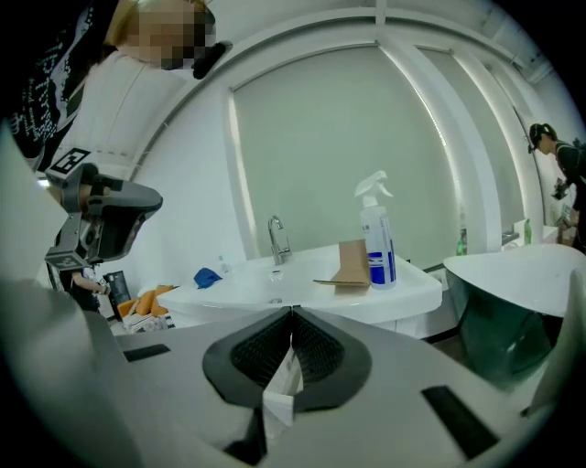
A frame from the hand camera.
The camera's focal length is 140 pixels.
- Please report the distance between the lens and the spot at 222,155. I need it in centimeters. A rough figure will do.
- Estimated at 88 centimeters.
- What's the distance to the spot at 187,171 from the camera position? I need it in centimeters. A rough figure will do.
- About 101 centimeters from the camera.
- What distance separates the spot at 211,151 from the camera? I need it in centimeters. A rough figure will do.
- I'd estimate 91 centimeters.
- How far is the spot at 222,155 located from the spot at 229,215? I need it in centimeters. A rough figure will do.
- Straight line: 47 centimeters.
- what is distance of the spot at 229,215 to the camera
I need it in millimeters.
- It's 895 millimeters away.
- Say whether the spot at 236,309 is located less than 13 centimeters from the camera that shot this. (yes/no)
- No
